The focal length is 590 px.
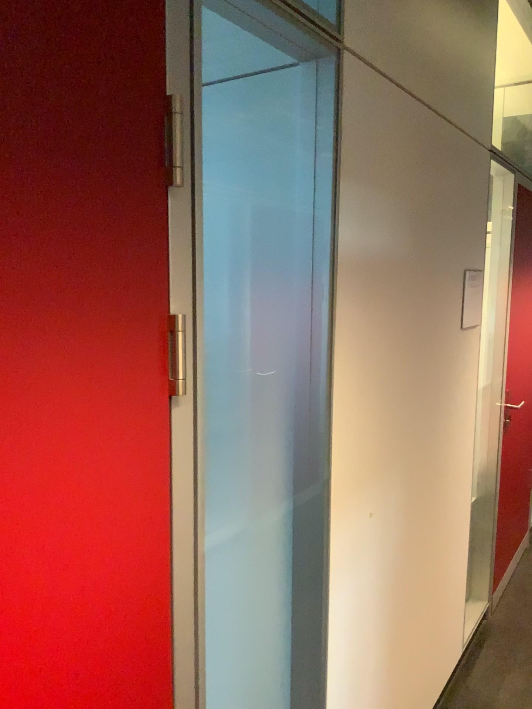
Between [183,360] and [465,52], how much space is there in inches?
65.4

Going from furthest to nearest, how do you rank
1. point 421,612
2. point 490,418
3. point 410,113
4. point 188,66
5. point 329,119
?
point 490,418, point 421,612, point 410,113, point 329,119, point 188,66

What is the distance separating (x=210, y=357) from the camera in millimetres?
1533

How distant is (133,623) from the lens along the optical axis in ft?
2.81

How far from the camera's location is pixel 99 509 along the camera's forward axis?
781 mm

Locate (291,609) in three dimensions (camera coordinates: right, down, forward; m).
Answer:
(0.06, 0.64, 1.44)

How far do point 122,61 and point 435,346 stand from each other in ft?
4.75

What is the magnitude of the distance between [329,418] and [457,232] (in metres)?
1.04

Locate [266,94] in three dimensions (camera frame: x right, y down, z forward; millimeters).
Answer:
(3, -595, 1388)

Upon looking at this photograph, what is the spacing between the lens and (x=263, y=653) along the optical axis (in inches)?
61.3

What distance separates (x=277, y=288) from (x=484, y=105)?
1.40 metres

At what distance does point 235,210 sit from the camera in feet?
4.87

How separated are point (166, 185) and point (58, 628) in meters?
0.61

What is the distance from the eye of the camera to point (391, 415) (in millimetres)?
1639

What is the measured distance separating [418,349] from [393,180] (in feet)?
1.77

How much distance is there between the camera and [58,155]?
0.69 m

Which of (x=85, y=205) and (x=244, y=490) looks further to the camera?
(x=244, y=490)

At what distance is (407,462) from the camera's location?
179 cm

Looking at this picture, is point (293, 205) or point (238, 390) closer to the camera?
point (293, 205)

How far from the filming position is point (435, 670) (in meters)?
2.25

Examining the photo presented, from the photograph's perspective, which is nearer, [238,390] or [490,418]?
[238,390]

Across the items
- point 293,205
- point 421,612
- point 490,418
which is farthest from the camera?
point 490,418

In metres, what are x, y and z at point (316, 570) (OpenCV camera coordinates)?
(0.12, 0.52, 1.36)
